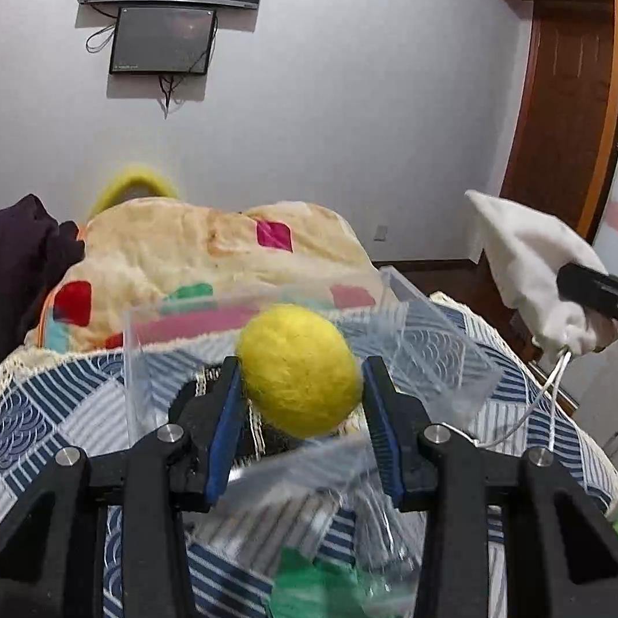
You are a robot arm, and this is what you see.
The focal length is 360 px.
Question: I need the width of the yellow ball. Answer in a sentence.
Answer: The width across the yellow ball works out to 35 mm.

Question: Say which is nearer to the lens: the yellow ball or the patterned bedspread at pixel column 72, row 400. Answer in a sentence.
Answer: Of the two, the yellow ball and the patterned bedspread, the one nearest the camera is the yellow ball.

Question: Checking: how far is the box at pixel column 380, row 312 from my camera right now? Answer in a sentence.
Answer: The depth of the box at pixel column 380, row 312 is 370 mm.

